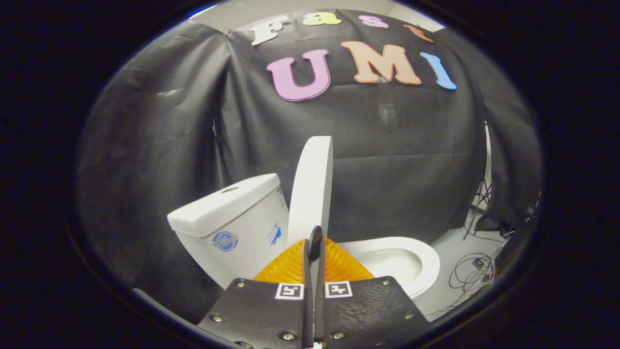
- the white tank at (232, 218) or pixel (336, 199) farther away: pixel (336, 199)
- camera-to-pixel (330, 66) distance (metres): 0.549
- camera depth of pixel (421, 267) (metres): 0.321
